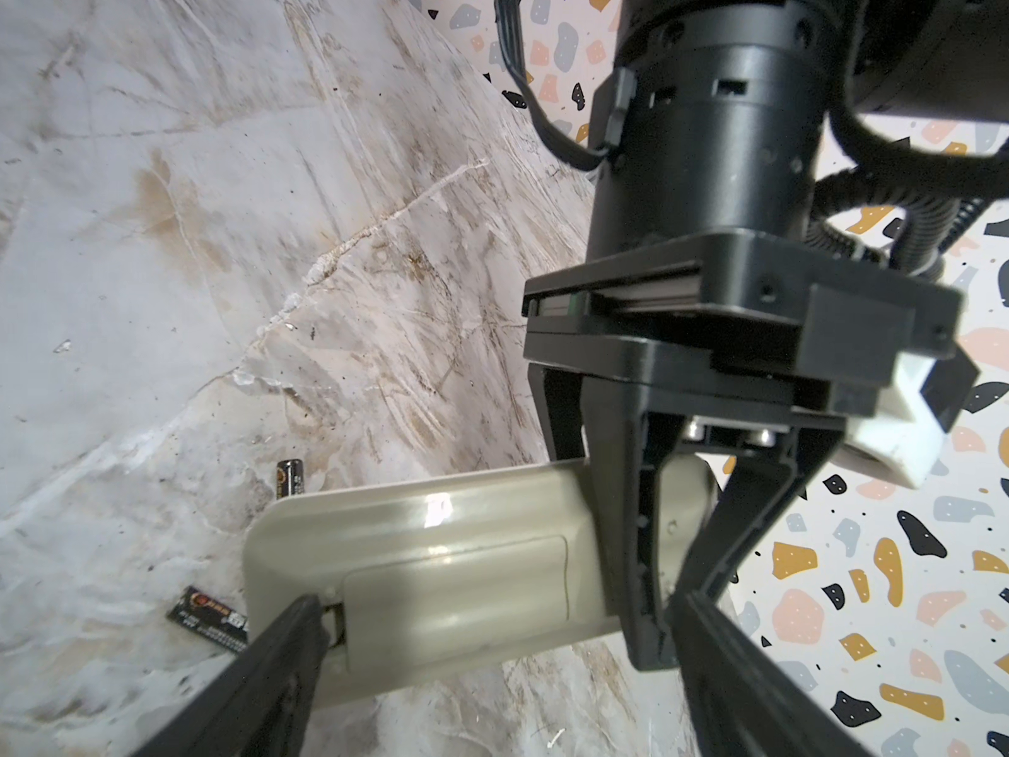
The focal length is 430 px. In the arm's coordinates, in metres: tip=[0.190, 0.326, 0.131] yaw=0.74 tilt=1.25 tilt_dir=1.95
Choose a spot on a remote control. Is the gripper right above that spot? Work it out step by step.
Remote control: at (431, 557)
Where the gripper would land: (457, 623)
Offset right in the image ≈ -0.010 m
Offset up in the image ≈ 0.012 m
Image right, in the arm's axes = (cos(yaw), sin(yaw)) = (cos(0.74), sin(0.74)) = (0.738, 0.674)
Image up, in the arm's axes = (-sin(yaw), cos(yaw)) = (-0.674, 0.738)
Move = offset right × image right + offset up × image up = -0.010 × (0.738, 0.674) + 0.012 × (-0.674, 0.738) = (-0.015, 0.002) m
New position = tip + move = (0.190, 0.326) + (-0.015, 0.002) = (0.175, 0.328) m
Distance to move = √((-0.015)² + 0.002²) = 0.015 m
Lined up (within 0.02 m)? 0.015 < 0.02, so yes
